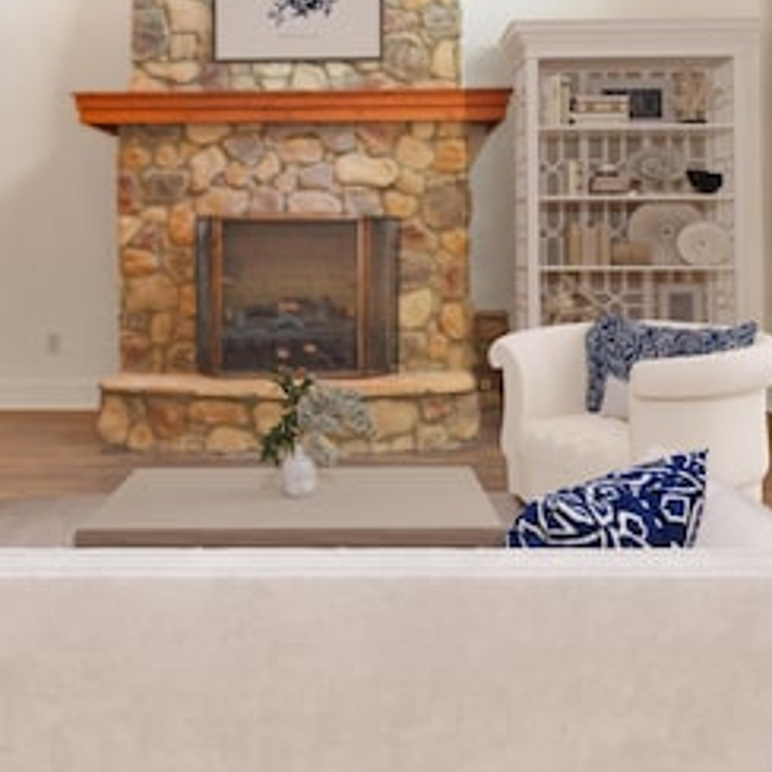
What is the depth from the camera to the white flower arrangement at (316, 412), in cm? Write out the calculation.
Edges: (260, 434), (371, 434)
True size across the line of sight: about 28.2 cm
Apparent size = 371 - 260 = 111 px
Focal length: about 1170 px
Distance = focal length * true size / apparent size = 1170 * 28.2 / 111 = 297.2 cm
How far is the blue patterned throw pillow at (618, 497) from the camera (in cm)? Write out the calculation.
Edges: (518, 509), (705, 509)
True size across the line of sight: about 24.1 cm
Apparent size = 705 - 518 = 187 px
Distance = focal length * true size / apparent size = 1170 * 24.1 / 187 = 150.8 cm
